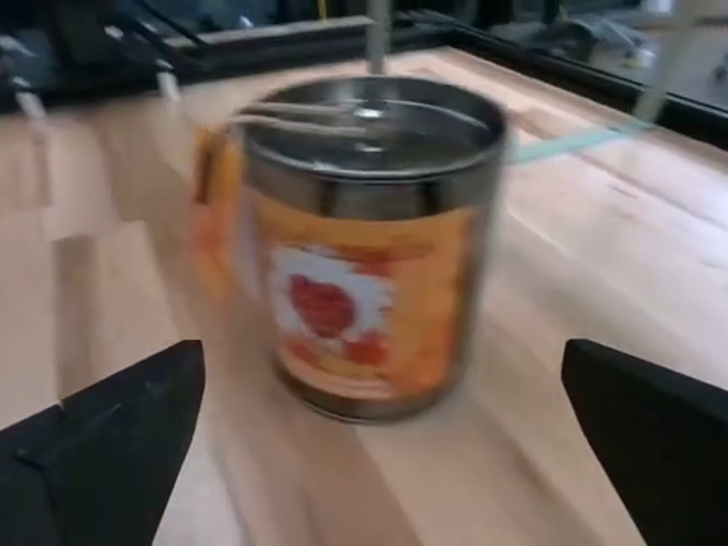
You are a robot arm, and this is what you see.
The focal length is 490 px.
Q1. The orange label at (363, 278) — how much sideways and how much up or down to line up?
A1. left 0.7 cm, then up 1.0 cm

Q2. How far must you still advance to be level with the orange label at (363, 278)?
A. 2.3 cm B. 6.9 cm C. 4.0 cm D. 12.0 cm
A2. A. 2.3 cm

